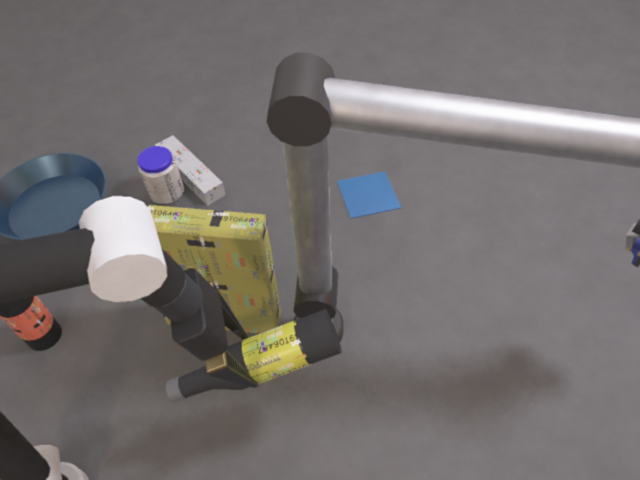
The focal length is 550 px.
Give me the range from the camera to the pan at x=49, y=195. (Unit: cm) Round it. Digits only. Answer: 118
Any idea how far the box at x=194, y=172 is from the jar at x=160, y=174 (cm)? Round it. Digits only. Answer: 9
Could you work out the distance between the pan at x=49, y=195 and the spot at x=66, y=171 (cm)? Round it. Digits only. Answer: 7
Tell me how far into the scene the jar at x=160, y=174 sits, measured from the camera. (Unit: cm) Round it. Digits only. Answer: 110
What distance is the box at x=194, y=172 from the camera at (cm)? Round it. Digits only. Answer: 116
Depth of the tile at x=368, y=194 from the viewer (cm)? Round it. Digits only. Answer: 116
Assess if the spot at x=54, y=459 is at a larger distance from the camera than the spot at x=511, y=337. Answer: No.
